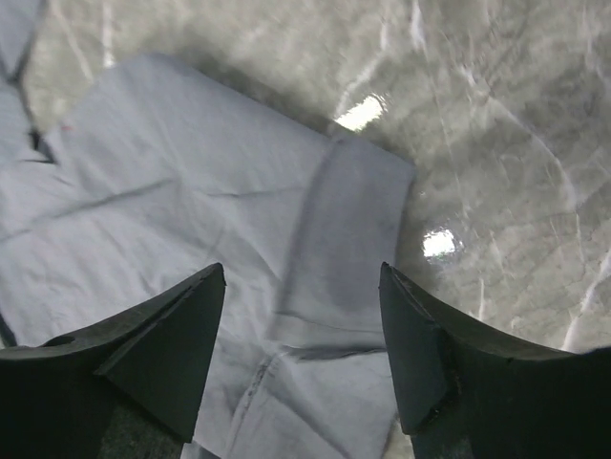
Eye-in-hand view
- gripper to the grey cloth at pixel <105, 205>: go left or go right?
A. left B. right
- A.
- Is the grey cloth at pixel <105, 205> still farther away than 20 centimeters along the line the tool tip is pointing?
A. Yes B. No
- B.
